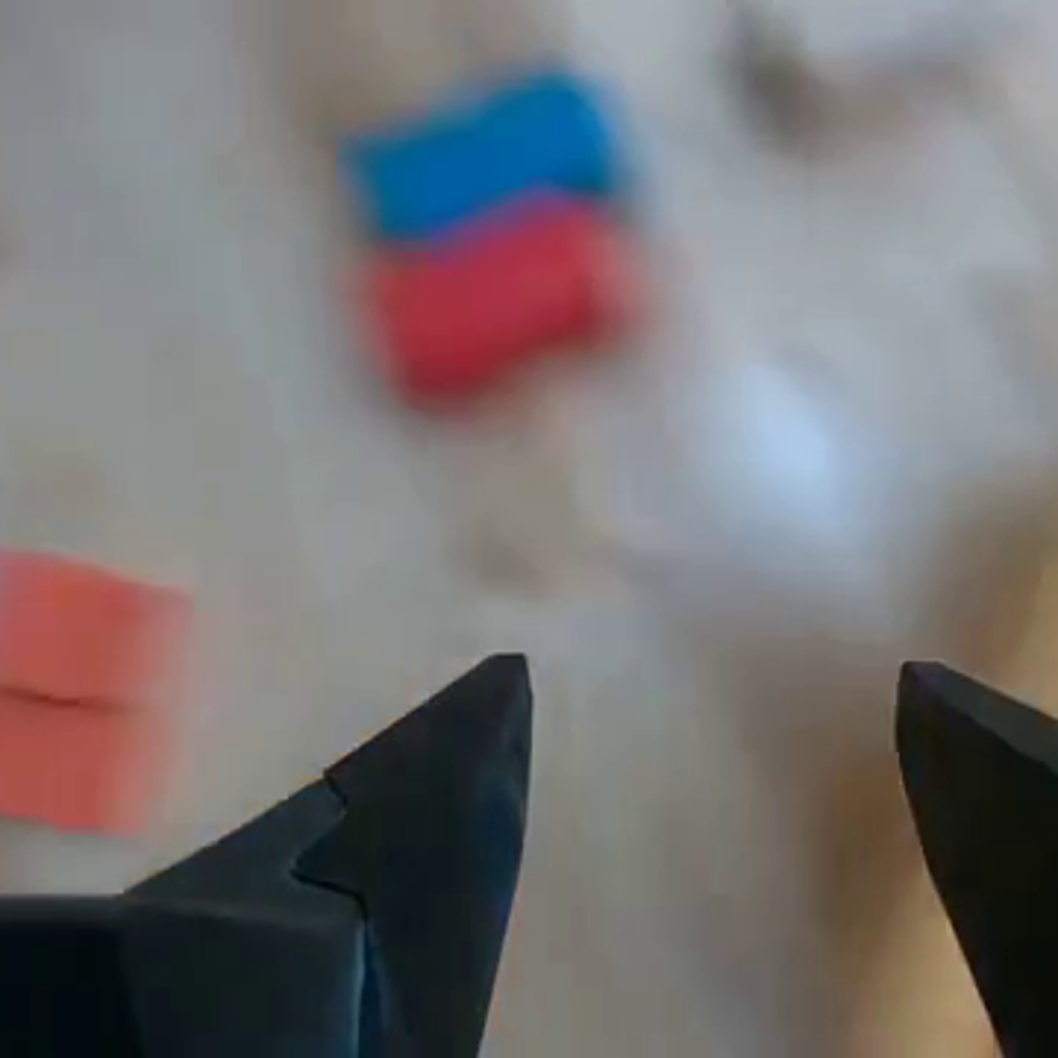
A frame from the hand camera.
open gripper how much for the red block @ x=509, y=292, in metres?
0.035 metres
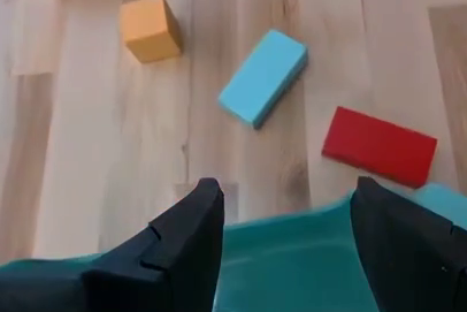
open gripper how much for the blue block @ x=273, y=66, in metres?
0.031 metres
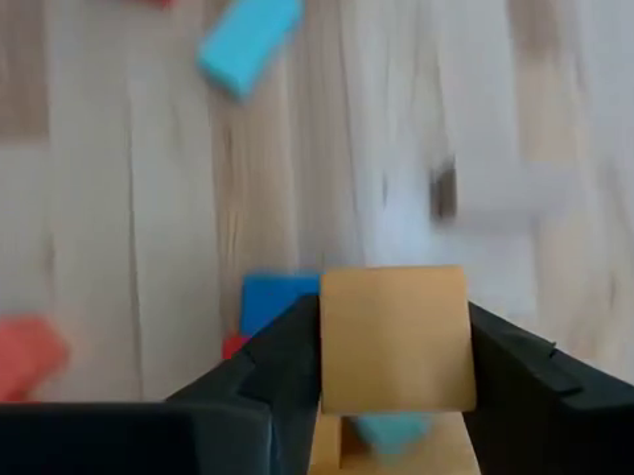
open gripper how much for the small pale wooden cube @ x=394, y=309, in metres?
0.030 metres
